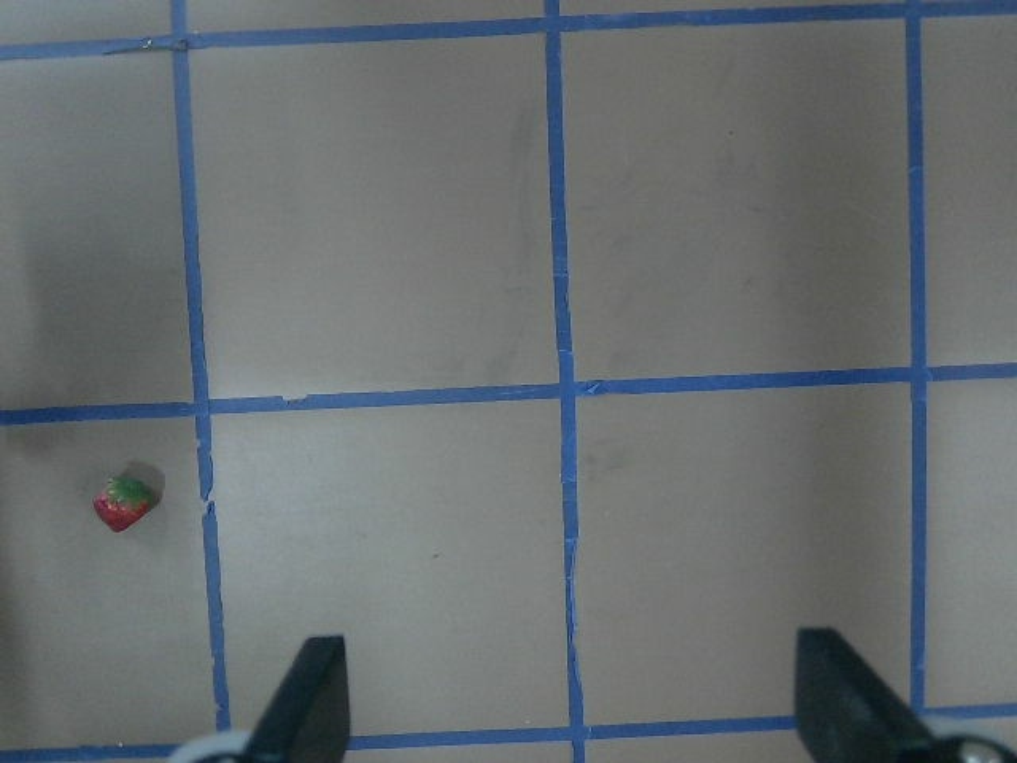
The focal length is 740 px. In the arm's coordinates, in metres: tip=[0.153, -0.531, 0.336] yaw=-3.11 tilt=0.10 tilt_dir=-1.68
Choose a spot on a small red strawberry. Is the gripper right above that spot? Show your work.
Small red strawberry: at (124, 501)
Where the gripper would land: (527, 468)
Error right in the image ≈ -0.257 m
Error up in the image ≈ -0.011 m
Image right, in the arm's axes = (cos(yaw), sin(yaw)) = (cos(-3.11), sin(-3.11)) = (-1.000, -0.032)
Image up, in the arm's axes = (-sin(yaw), cos(yaw)) = (0.032, -1.000)
Move = error right * image right + error up * image up = -0.257 * (-1.000, -0.032) + (-0.011) * (0.032, -1.000) = (0.257, 0.019) m
Target = tip + move = (0.153, -0.531) + (0.257, 0.019) = (0.410, -0.512) m
Distance to move = sqrt(0.257^2 + 0.019^2) = 0.258 m
Lined up (within 0.02 m)? 0.258 >= 0.02, so no
